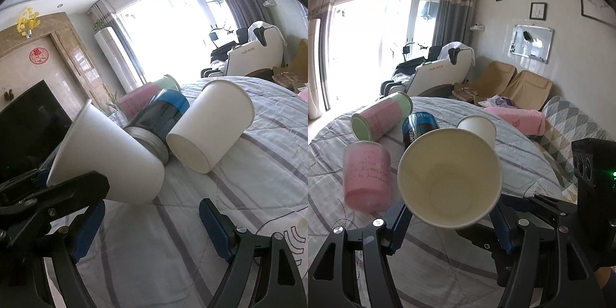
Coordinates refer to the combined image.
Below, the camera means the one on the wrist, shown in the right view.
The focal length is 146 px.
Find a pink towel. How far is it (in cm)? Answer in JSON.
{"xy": [519, 118], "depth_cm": 88.7}
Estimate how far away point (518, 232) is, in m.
0.069
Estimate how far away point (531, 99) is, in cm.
116.8
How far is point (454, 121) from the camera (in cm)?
34.3
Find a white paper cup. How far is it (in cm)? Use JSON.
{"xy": [450, 177], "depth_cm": 11.4}
